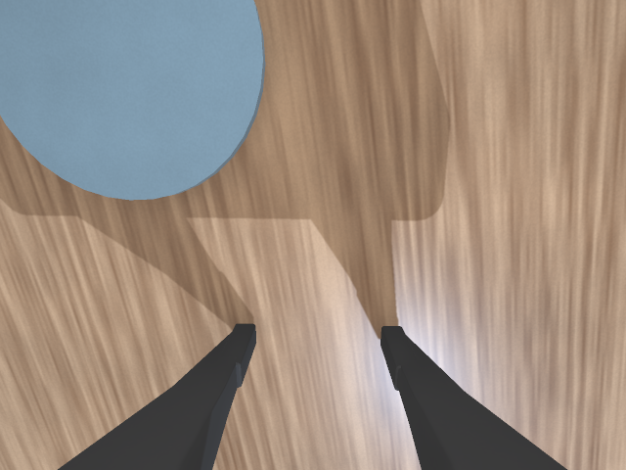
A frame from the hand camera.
required lateral move for the coaster near <131, 89> = left
required lateral move for the surface at <269, 9> = left
EE vertical move in image to aim at the coaster near <131, 89> = up
